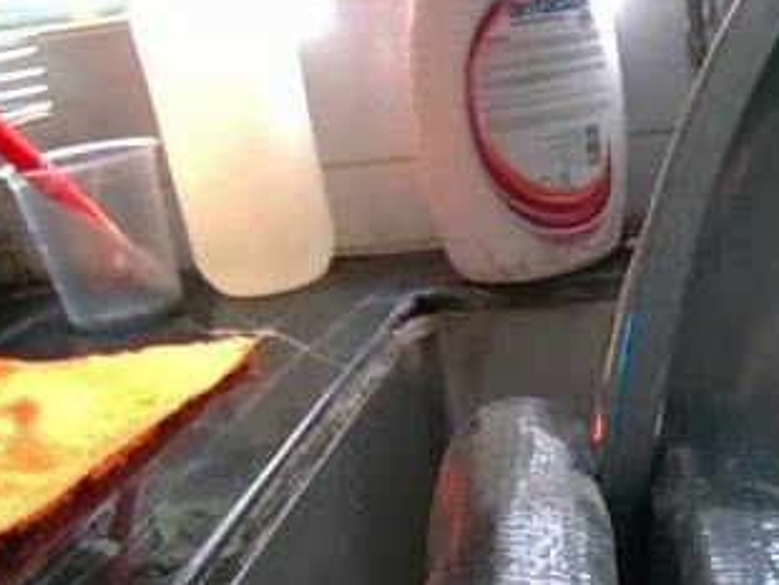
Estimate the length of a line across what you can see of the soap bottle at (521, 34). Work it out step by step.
Actual size ≈ 8.4 cm
Opposite edges: (410, 44), (611, 27)
Apparent size = √((611 - 410)² + (44 - 27)²) = 202 px
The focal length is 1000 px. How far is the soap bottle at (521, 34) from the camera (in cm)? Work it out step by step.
Depth = focal length × actual size / apparent size = 1000 × 8.4 / 202 = 41.6 cm
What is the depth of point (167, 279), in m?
0.46
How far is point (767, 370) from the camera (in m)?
0.14
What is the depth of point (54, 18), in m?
0.53
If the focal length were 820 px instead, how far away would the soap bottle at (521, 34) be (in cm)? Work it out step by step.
Depth = focal length × actual size / apparent size = 820 × 8.4 / 202 = 34.1 cm
